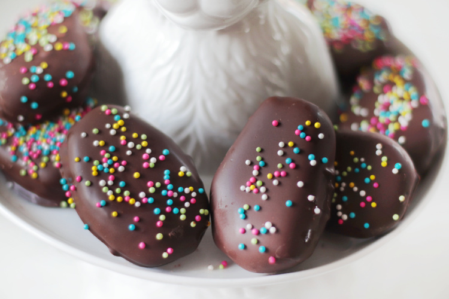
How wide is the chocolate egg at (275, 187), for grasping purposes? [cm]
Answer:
3.7 centimeters wide.
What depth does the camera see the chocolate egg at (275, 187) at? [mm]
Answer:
The depth is 204 millimeters.
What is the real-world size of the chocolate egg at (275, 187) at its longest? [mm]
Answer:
It's 56 millimeters long.
